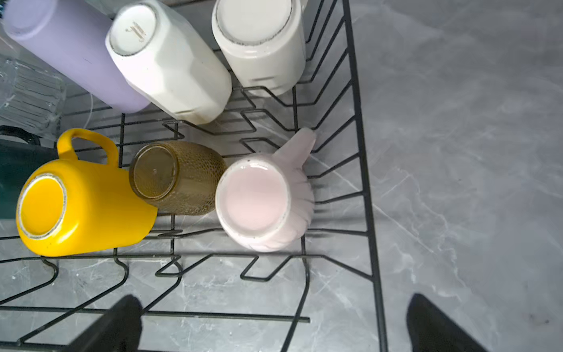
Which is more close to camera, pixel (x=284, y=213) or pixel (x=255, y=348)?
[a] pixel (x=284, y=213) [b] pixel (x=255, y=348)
[a] pixel (x=284, y=213)
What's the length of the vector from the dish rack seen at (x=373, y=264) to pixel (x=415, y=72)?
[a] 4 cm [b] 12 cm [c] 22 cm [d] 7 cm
[c] 22 cm
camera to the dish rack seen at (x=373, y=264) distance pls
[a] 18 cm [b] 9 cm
[a] 18 cm
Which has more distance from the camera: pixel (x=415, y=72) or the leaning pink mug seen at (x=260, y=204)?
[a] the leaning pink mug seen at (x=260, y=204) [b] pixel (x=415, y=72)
[b] pixel (x=415, y=72)
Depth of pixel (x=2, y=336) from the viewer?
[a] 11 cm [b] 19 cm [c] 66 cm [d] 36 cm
[d] 36 cm
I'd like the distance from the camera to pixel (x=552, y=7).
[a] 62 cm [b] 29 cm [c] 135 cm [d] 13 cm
[b] 29 cm
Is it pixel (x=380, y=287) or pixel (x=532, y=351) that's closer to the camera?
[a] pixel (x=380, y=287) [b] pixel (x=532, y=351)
[a] pixel (x=380, y=287)
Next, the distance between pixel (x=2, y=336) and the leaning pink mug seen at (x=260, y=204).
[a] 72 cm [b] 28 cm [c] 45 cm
[c] 45 cm
